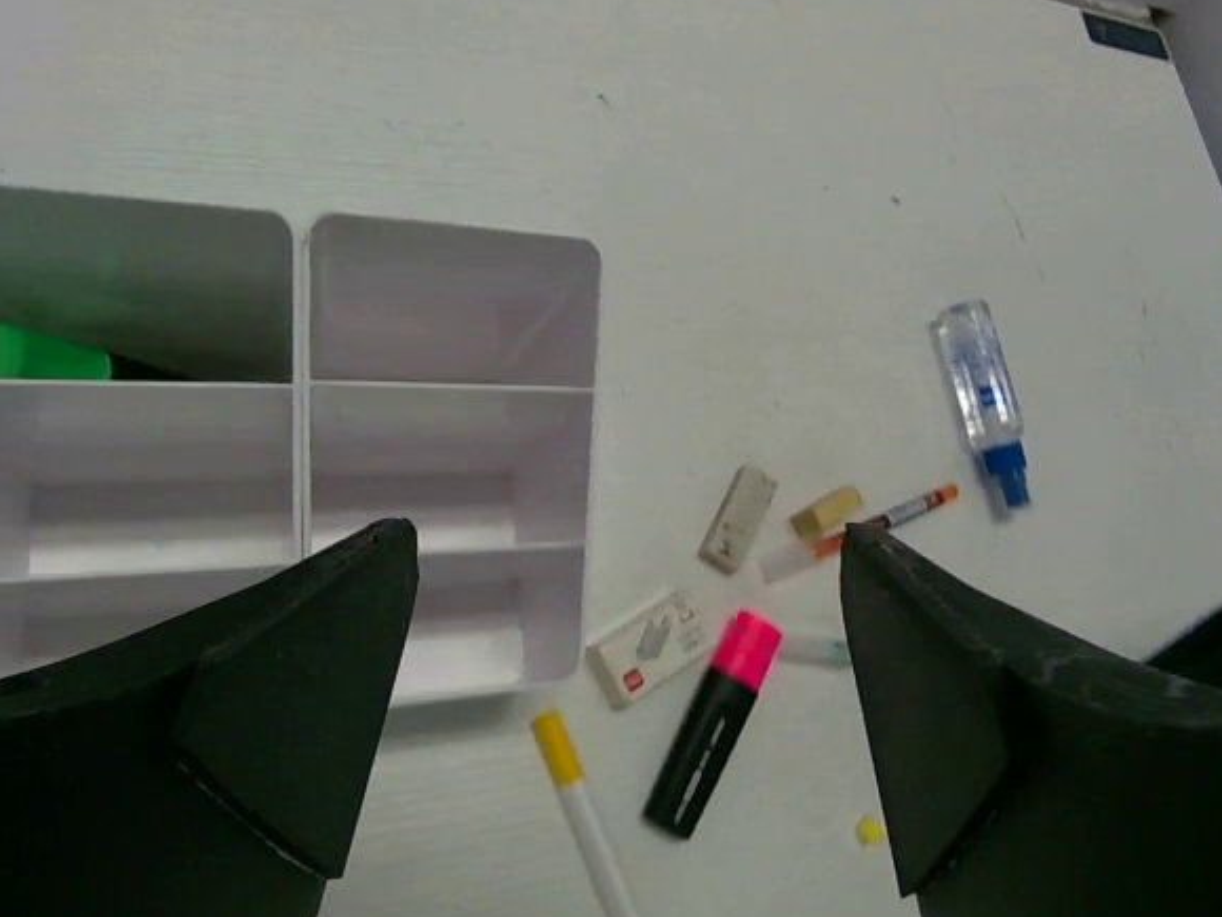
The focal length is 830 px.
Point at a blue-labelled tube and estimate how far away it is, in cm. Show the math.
Pixel: (978, 386)
Opposite edges: (955, 303), (1018, 507)
Span in the image = √((1018 − 955)² + (507 − 303)²) = 214 px
Actual span ≈ 13.0 cm
Distance from the camera = focal length × actual span / span in the image = 830 × 13.0 / 214 = 50.4 cm
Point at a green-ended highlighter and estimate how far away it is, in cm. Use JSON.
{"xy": [49, 350], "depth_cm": 26.6}
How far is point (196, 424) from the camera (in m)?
0.27
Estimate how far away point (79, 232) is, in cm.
23.7
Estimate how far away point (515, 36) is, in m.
0.46
